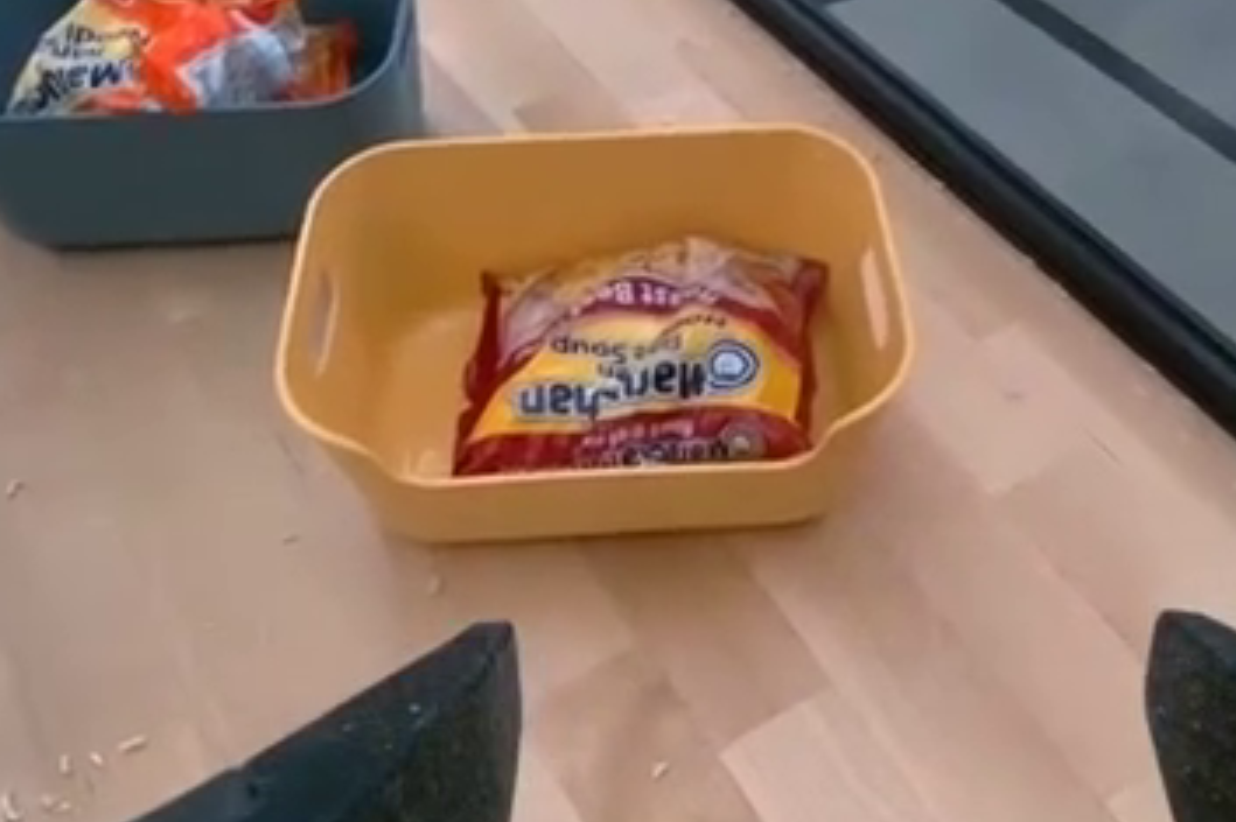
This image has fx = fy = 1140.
the red packet at (x=642, y=355) camera depth ... 40.1 centimeters
depth to the orange tray at (x=600, y=477) ... 36.9 centimeters
width (the red packet at (x=642, y=355)) ... 12.8 centimeters
the orange tray at (x=600, y=477)–the red packet at (x=642, y=355) distance ... 5.5 centimeters
